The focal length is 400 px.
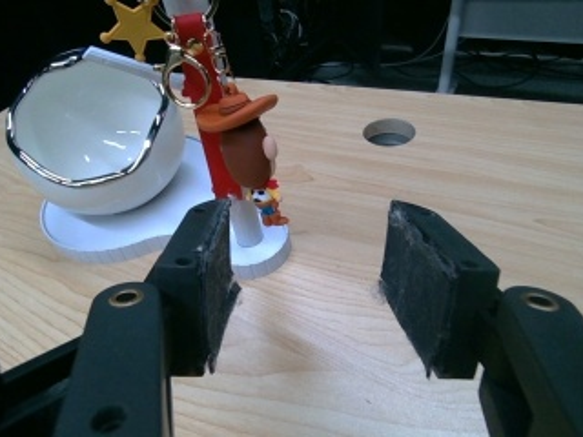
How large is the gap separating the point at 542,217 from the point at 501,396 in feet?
0.871

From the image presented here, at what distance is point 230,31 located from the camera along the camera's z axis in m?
1.445

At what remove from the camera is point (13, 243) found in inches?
13.62

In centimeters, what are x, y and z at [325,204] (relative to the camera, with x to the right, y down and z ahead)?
(2.7, -1.1, 32.9)

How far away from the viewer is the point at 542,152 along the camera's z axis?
343 mm

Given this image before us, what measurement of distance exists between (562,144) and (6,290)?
0.477m

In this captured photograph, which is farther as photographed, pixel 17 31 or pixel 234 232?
pixel 17 31

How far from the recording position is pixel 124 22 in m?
0.169

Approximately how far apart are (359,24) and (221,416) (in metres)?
1.767

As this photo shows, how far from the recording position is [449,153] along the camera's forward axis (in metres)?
0.356

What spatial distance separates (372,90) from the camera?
0.458 m

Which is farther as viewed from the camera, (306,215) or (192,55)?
(306,215)

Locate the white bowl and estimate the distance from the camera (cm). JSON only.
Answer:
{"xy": [97, 148], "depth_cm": 35.4}

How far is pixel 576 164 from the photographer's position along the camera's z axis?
326 mm

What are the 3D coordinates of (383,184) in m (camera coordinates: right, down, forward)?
(0.077, -0.028, 0.338)

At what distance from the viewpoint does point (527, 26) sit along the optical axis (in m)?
1.372

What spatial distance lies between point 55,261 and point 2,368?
9.4cm

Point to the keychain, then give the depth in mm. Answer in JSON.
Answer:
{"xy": [243, 137], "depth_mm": 182}

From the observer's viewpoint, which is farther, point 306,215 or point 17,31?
point 17,31
